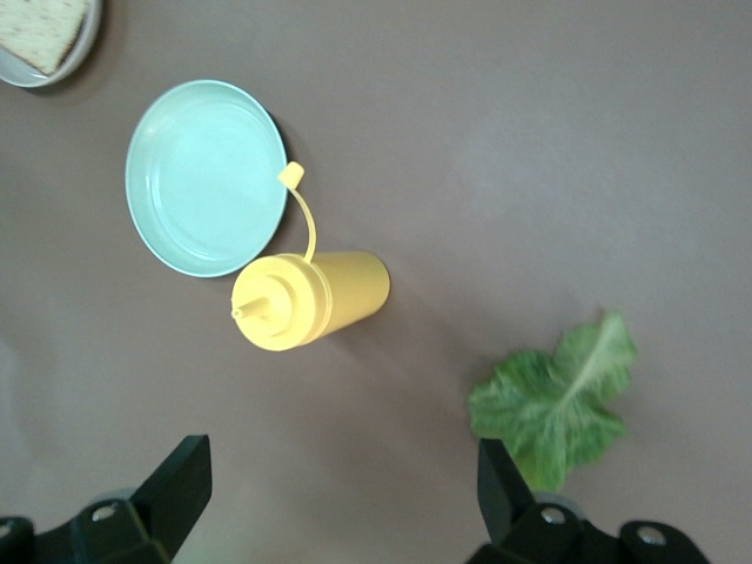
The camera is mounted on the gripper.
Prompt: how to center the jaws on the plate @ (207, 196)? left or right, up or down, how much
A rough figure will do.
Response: 17 centimetres left / 11 centimetres up

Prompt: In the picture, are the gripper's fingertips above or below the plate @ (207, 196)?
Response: below

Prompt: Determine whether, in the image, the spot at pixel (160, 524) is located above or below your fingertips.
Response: below

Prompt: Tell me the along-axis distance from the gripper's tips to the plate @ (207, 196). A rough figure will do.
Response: 34 centimetres

